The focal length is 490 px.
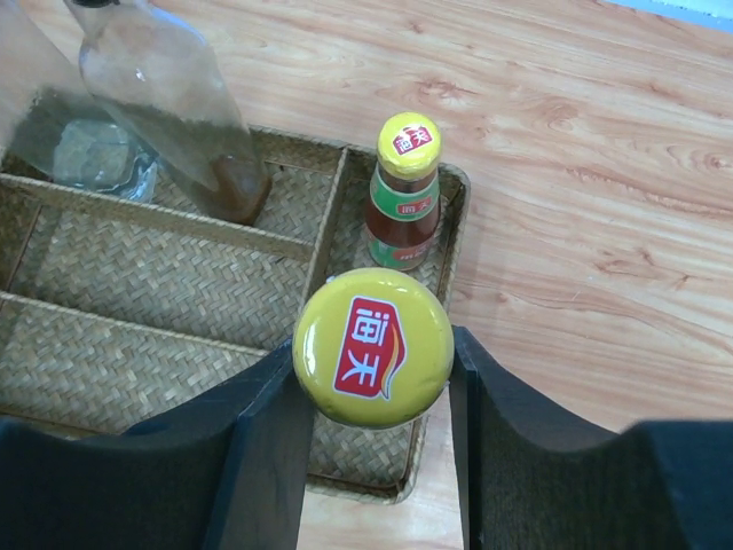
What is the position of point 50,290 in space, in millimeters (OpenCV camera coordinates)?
(-258, 13, 423)

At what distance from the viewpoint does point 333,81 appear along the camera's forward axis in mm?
466

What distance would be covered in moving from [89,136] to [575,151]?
40.1 cm

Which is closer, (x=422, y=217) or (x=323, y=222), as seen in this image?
(x=422, y=217)

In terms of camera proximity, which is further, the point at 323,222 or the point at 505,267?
the point at 505,267

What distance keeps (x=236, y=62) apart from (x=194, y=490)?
0.478 meters

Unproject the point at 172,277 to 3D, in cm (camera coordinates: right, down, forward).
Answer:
(-16.1, 0.2, 42.4)

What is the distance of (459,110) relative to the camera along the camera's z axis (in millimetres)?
458

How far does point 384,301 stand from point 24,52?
0.977 ft

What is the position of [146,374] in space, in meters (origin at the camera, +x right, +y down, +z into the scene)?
(-0.175, 0.079, 0.407)

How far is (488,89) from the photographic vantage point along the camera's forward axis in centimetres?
46.3

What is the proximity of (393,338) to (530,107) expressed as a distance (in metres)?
0.429

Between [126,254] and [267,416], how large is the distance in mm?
386

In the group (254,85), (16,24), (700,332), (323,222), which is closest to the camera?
(16,24)

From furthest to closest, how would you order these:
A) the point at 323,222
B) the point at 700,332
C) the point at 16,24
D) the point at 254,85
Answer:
the point at 254,85, the point at 700,332, the point at 323,222, the point at 16,24

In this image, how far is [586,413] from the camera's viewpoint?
0.394 meters

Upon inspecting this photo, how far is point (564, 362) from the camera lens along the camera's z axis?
0.403 metres

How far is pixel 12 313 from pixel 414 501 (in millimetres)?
357

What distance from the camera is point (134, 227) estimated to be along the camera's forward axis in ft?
1.426

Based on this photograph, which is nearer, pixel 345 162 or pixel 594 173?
pixel 345 162

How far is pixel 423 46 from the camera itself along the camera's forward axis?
474 mm

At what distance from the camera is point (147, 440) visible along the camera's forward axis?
6.5cm

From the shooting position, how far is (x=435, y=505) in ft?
1.247
